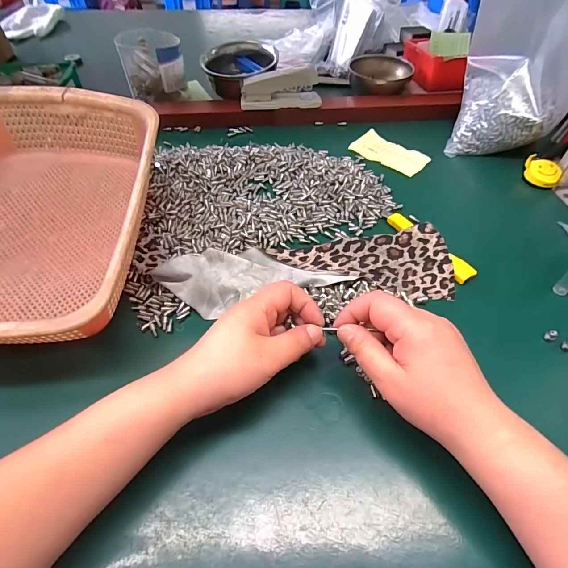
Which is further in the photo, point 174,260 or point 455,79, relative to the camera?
point 455,79

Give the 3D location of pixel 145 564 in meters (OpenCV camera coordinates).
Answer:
(-0.087, 0.176, 0.222)

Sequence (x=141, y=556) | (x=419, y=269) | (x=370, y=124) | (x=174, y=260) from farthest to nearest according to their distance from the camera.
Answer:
1. (x=370, y=124)
2. (x=419, y=269)
3. (x=174, y=260)
4. (x=141, y=556)

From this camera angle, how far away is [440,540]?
23.0cm

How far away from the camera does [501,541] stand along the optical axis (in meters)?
0.23

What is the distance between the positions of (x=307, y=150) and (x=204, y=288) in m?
0.28

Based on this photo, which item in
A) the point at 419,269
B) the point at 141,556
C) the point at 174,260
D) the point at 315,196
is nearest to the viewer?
the point at 141,556

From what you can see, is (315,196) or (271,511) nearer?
(271,511)

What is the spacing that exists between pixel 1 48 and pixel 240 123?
52.0 centimetres

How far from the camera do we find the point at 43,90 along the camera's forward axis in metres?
0.39

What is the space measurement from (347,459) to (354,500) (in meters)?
0.03

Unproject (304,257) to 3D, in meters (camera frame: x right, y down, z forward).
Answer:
(0.022, -0.029, 0.386)

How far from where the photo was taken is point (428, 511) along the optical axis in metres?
0.24

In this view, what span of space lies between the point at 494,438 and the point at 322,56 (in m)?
0.73

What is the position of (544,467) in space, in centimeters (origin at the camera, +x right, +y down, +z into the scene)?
(14.8, 10.4, 20.1)

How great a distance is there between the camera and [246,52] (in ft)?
1.95

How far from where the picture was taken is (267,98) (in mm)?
547

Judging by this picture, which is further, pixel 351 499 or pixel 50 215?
pixel 50 215

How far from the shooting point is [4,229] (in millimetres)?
375

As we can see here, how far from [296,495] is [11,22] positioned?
1.09 m

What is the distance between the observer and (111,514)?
0.23m

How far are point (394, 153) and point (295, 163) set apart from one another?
0.15 metres

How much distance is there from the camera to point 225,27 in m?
0.86
